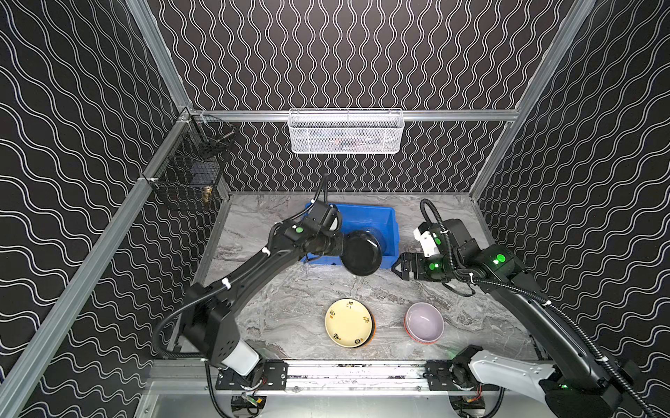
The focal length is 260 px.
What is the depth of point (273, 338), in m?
0.835
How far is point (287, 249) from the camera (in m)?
0.532
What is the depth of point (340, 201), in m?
1.198
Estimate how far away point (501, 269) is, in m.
0.458
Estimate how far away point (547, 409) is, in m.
0.453
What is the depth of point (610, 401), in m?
0.361
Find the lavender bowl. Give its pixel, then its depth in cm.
(424, 322), 83.1 cm
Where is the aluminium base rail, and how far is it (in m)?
(281, 377), 0.750 m
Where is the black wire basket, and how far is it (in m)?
(188, 177), 0.952 m
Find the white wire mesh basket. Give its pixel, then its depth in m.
(343, 131), 0.616 m
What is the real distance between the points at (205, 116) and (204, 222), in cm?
42.0
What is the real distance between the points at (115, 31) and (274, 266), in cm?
71.3
